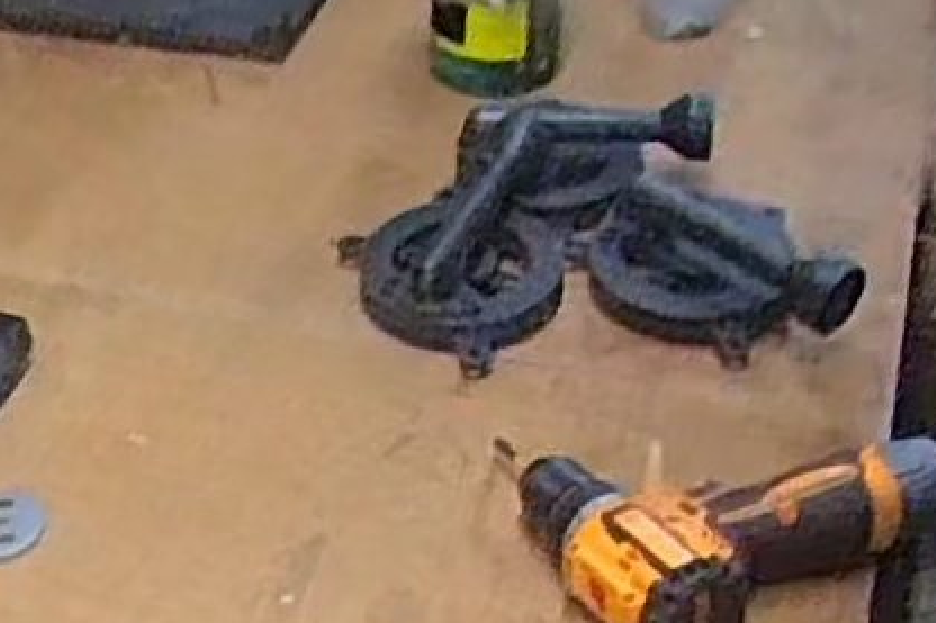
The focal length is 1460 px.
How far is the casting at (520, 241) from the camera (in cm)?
105.7
